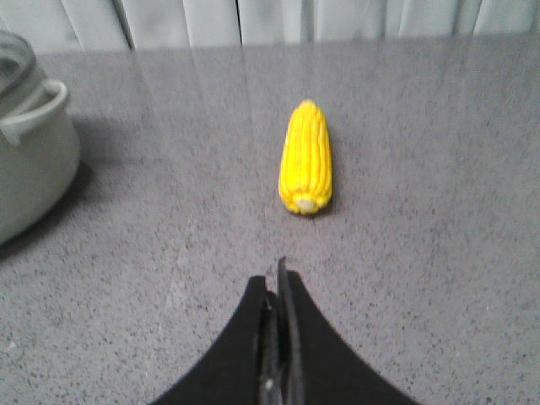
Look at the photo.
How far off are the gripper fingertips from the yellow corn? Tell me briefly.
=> 29.3 cm in a straight line.
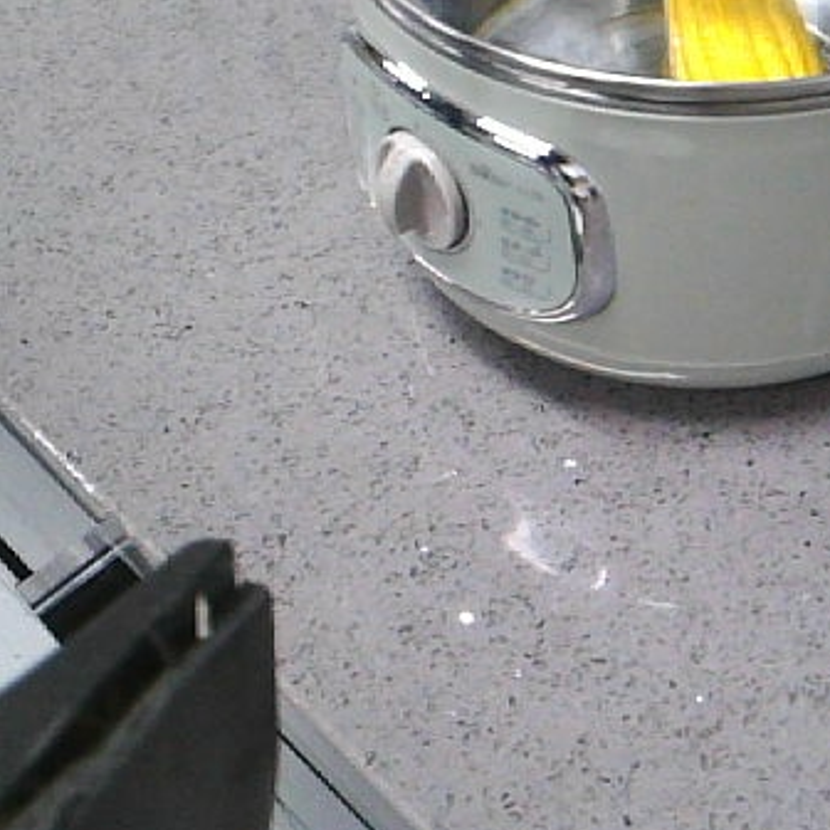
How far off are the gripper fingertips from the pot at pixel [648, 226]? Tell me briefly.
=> 23.3 cm in a straight line.
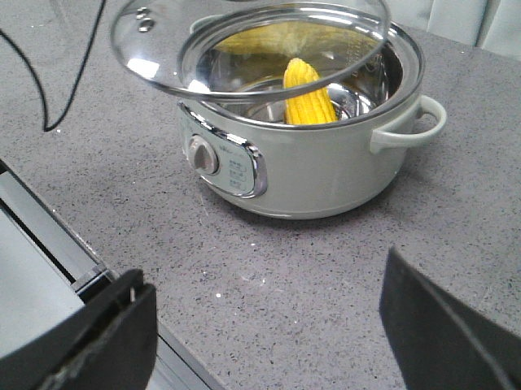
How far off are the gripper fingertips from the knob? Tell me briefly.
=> 26.9 cm in a straight line.
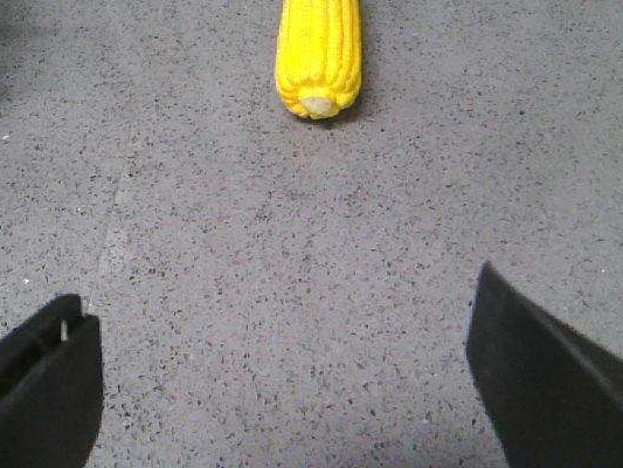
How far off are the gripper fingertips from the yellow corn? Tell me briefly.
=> 22.9 cm in a straight line.
